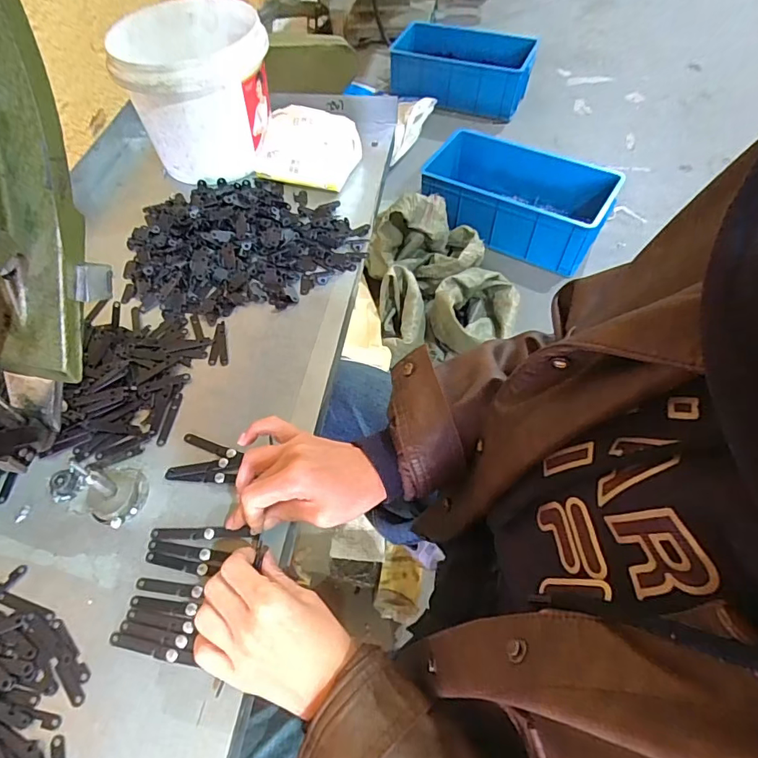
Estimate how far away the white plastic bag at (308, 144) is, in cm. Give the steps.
Edge pixels: (263, 138), (361, 159)
True size ≈ 12.8 cm
Size in the image = √((361 − 263)² + (159 − 138)²) = 100 px
Focal length ≈ 480 px
Depth = focal length × true size ÷ size in the image = 480 × 12.8 ÷ 100 = 61.4 cm
